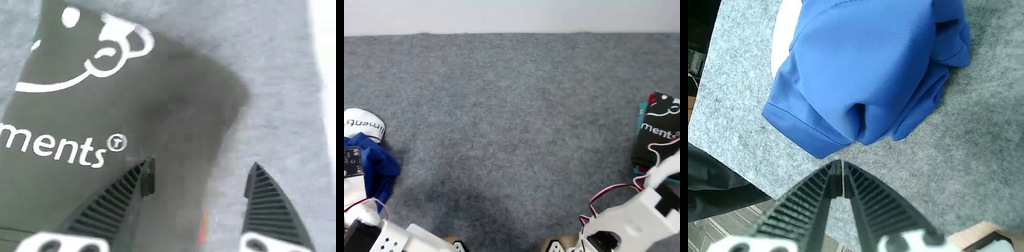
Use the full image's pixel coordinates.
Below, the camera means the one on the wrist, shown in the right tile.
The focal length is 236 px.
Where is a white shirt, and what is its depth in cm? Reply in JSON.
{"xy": [785, 36], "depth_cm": 20.7}
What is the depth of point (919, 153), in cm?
22.7
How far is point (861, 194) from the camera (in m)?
0.105
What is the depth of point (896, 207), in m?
0.094
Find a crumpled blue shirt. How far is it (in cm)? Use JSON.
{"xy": [866, 69], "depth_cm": 13.9}
